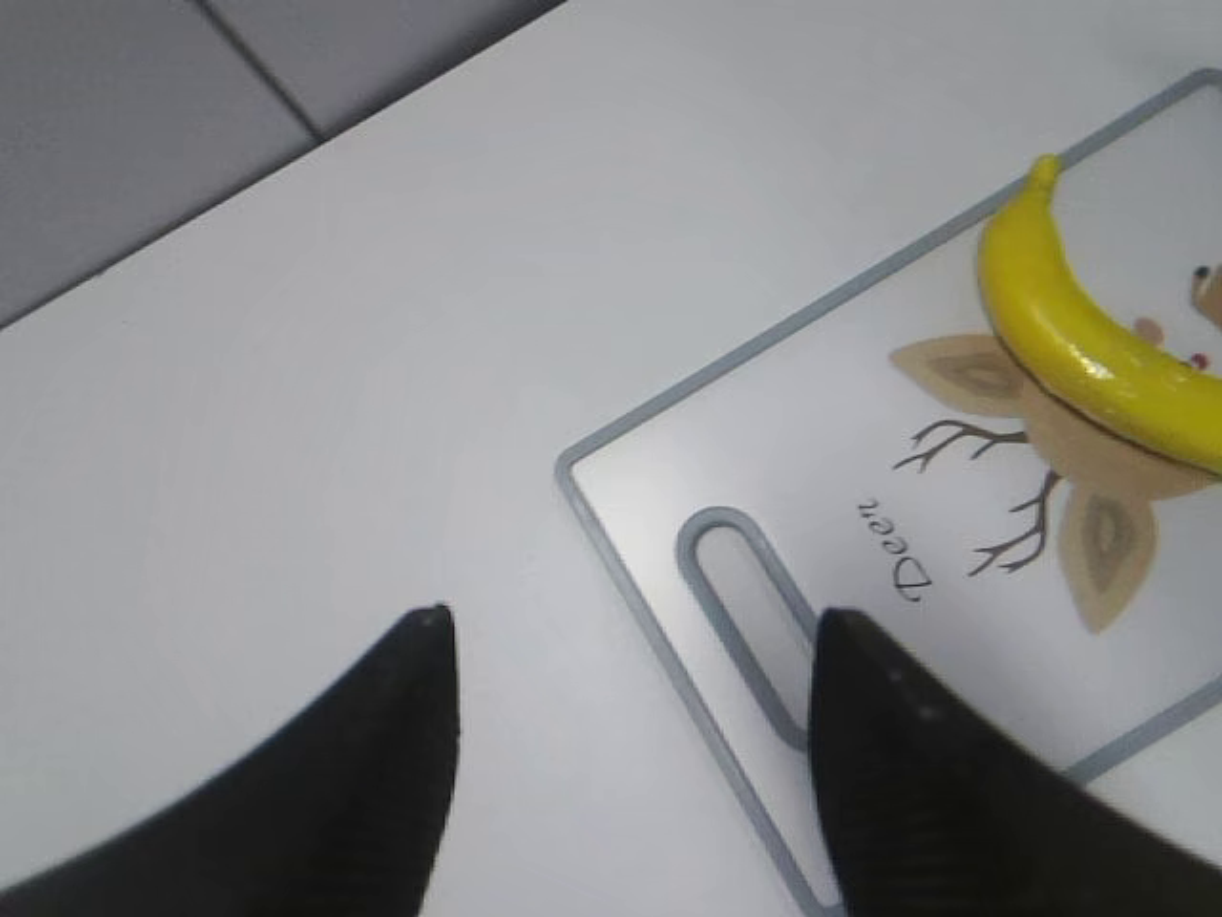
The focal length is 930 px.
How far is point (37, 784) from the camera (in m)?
0.44
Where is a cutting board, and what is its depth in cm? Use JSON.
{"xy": [867, 459], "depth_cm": 41.2}
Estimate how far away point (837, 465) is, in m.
0.41
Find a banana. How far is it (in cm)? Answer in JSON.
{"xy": [1135, 390], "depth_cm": 37.0}
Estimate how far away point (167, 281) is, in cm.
48.4
